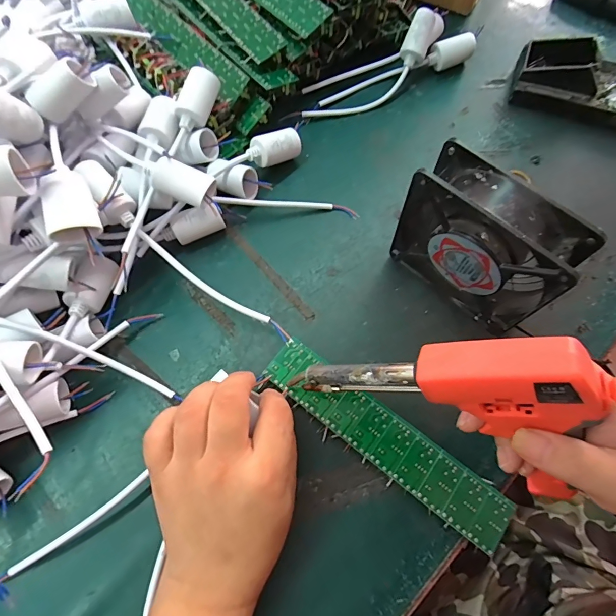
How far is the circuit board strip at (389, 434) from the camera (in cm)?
28.6
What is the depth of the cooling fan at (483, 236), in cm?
29.4
